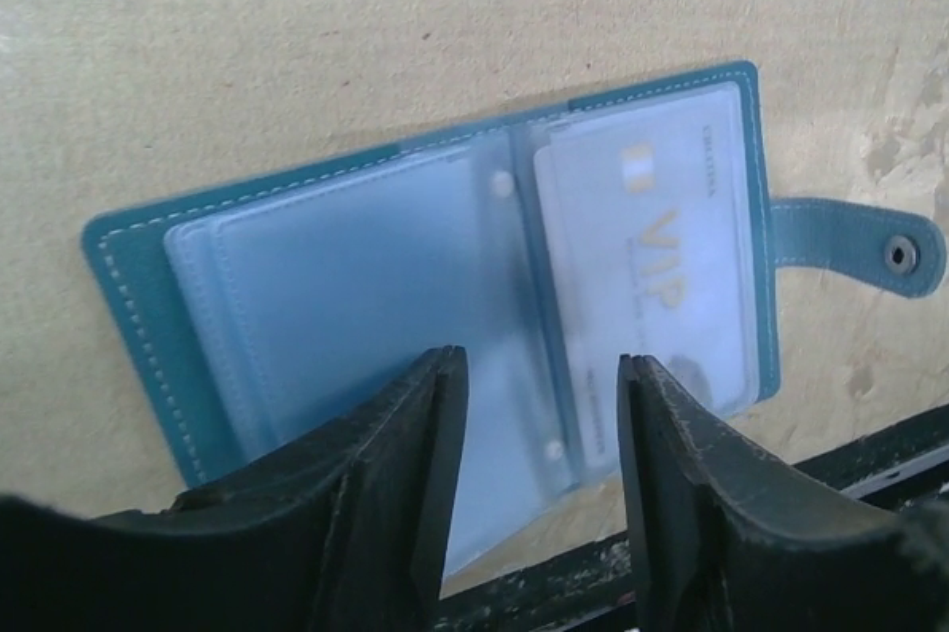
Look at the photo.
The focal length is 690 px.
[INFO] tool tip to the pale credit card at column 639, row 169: 5 cm
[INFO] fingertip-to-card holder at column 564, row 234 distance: 3 cm
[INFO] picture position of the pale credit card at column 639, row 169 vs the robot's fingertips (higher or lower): higher
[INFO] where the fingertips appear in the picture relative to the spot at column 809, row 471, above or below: above
